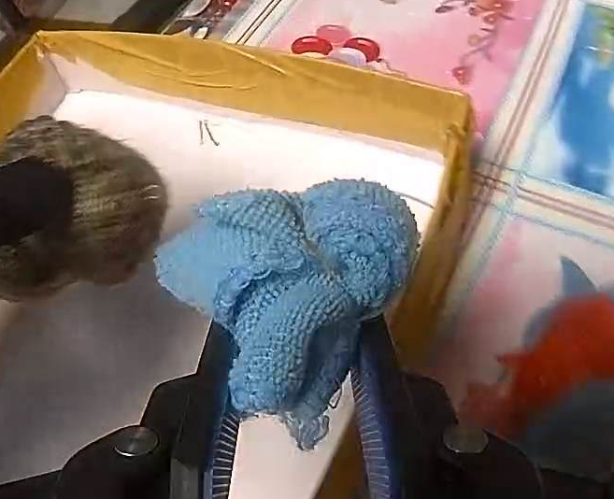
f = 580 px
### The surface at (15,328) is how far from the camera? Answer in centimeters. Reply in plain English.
The camera is 22.8 centimetres from the surface at (15,328).

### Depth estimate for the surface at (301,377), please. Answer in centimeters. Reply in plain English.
That's 9.8 centimetres.

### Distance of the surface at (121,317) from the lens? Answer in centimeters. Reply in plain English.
I'd say 21.9 centimetres.

